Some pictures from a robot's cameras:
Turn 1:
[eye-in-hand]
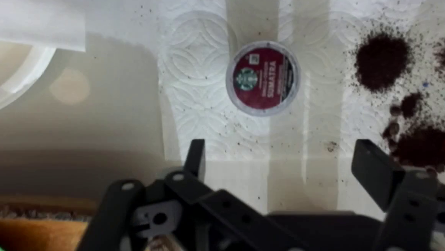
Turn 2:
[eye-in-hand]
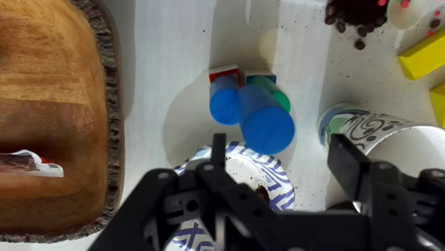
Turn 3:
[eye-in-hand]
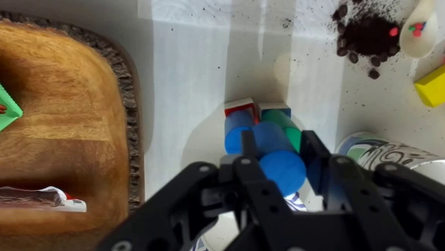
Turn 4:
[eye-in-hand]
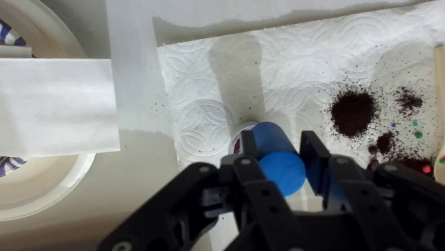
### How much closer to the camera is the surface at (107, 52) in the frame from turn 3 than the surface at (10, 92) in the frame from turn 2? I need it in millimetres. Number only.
45

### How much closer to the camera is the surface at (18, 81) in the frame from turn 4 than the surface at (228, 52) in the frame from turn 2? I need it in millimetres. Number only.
64

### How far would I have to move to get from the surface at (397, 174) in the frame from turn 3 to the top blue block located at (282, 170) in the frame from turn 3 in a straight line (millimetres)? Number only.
56

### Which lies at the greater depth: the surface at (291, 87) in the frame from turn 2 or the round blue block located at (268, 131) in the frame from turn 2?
surface at (291, 87) in the frame from turn 2

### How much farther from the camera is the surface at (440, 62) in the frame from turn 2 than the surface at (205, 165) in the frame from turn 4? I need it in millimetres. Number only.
163

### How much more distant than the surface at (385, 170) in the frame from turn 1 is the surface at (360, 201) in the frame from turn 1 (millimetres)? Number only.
134

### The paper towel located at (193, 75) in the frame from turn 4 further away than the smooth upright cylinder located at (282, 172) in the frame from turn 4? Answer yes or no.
Yes

